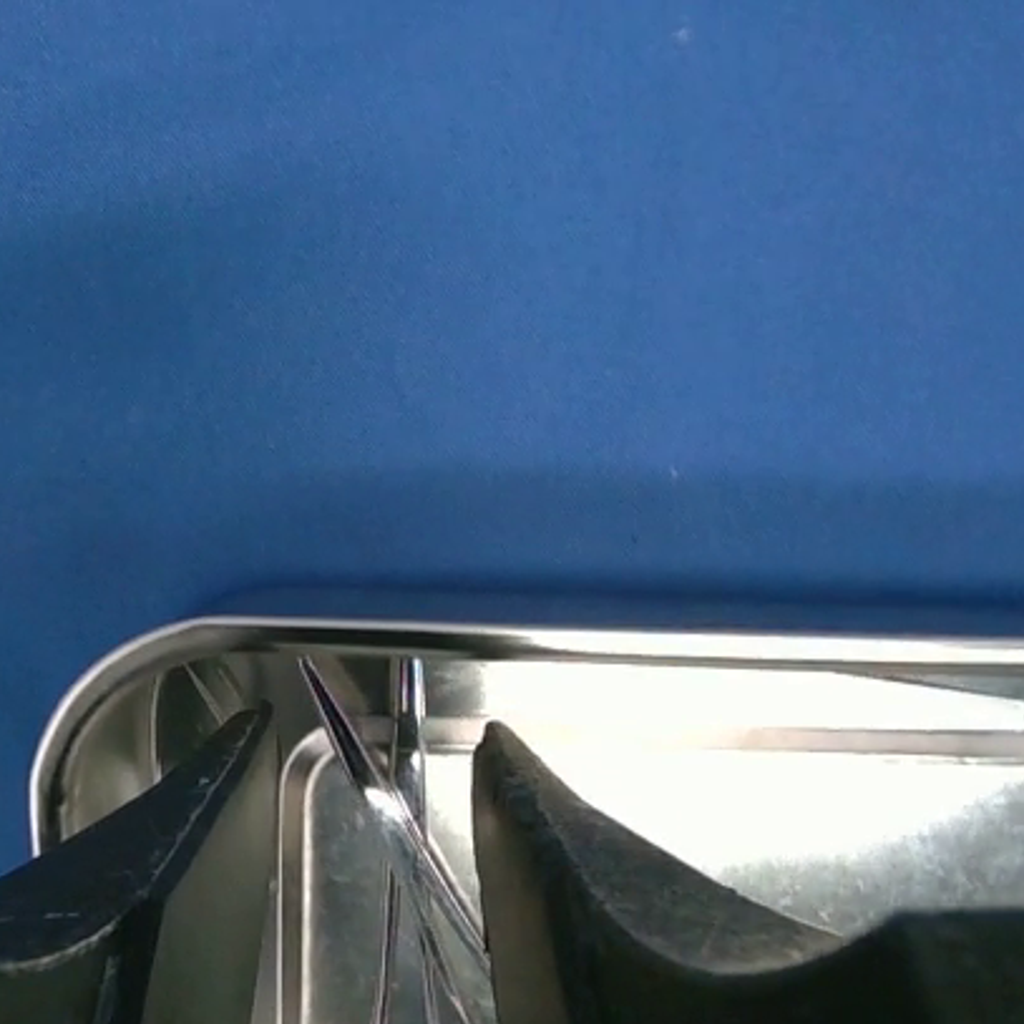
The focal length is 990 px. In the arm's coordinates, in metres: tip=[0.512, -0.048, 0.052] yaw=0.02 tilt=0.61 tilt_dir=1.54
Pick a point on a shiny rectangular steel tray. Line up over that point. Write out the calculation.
Shiny rectangular steel tray: pixel (856, 781)
Going straight down, the gripper lands at: (367, 690)
Offset right in the picture ≈ 0.093 m
Offset up in the picture ≈ -0.022 m
Picture right, in the arm's axes = (cos(yaw), sin(yaw)) = (cos(0.02), sin(0.02)) = (1.000, 0.020)
Picture up, in the arm's axes = (-sin(yaw), cos(yaw)) = (-0.020, 1.000)
Move = offset right × picture right + offset up × picture up = 0.093 × (1.000, 0.020) + (-0.022) × (-0.020, 1.000) = (0.093, -0.020) m
Target = tip + move = (0.512, -0.048) + (0.093, -0.020) = (0.605, -0.068) m
Distance to move = √(0.093² + (-0.020)²) = 0.095 m
Lined up already (within 0.02 m)? 0.095 ≥ 0.02, so no
